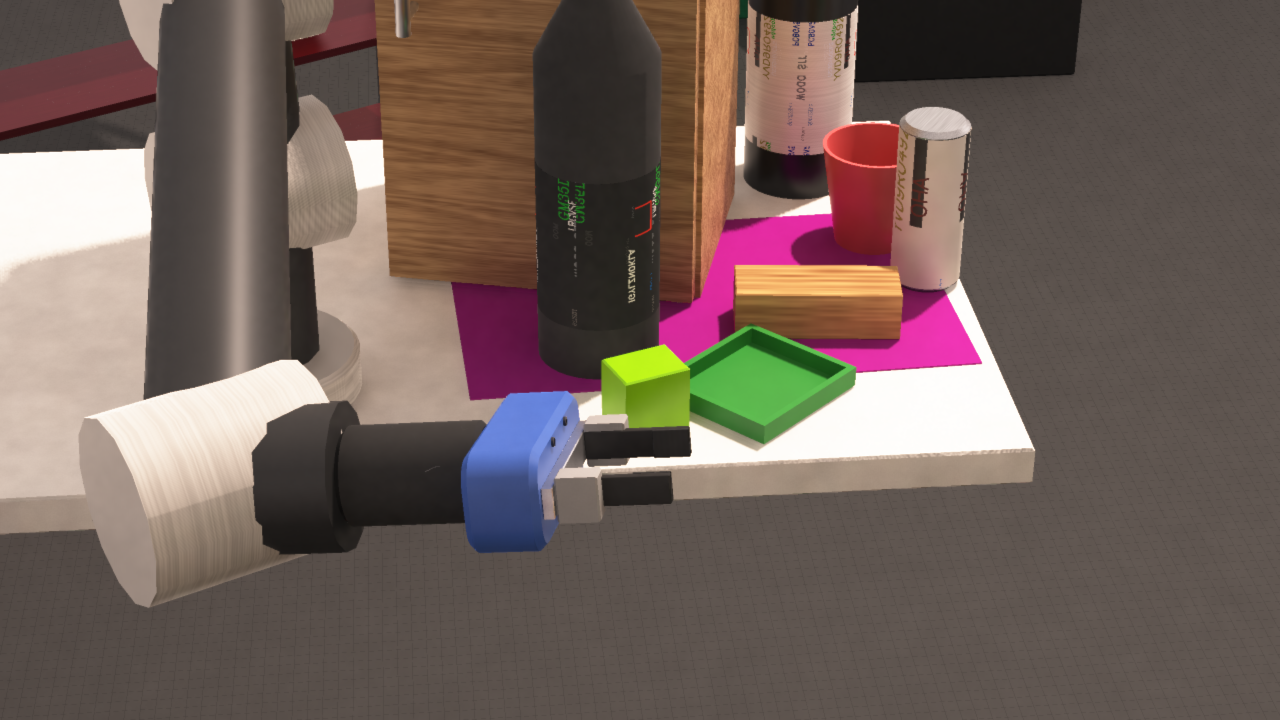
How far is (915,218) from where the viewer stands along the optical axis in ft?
5.946

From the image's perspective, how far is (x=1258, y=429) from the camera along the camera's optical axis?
2.868 meters

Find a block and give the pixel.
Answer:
(819, 301)

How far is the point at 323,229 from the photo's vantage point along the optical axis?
5.347ft

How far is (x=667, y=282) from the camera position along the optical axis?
1818mm

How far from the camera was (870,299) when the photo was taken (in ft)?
5.791

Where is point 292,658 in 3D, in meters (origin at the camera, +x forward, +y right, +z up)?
(2.479, -0.355, -0.305)

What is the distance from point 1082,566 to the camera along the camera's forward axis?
8.611ft

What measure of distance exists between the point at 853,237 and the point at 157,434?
2.650 ft

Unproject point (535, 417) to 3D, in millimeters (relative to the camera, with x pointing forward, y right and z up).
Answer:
(1228, -53, -29)

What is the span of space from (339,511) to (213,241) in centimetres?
19.4

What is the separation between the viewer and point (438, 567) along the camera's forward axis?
261.8 cm

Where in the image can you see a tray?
(763, 382)

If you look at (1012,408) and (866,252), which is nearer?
(1012,408)

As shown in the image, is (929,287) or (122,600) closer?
(929,287)

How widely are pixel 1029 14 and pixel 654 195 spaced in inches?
84.21

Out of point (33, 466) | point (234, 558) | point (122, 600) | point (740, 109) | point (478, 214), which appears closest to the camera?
point (234, 558)

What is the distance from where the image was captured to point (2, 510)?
1602 mm

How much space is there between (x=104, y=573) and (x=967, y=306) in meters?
1.163
